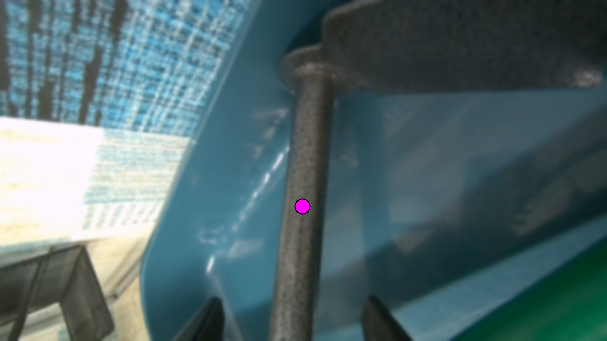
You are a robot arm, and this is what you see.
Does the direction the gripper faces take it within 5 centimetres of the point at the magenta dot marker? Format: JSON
{"answer": true}

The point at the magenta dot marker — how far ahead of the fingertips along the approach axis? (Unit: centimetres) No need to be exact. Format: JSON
{"answer_cm": 3}

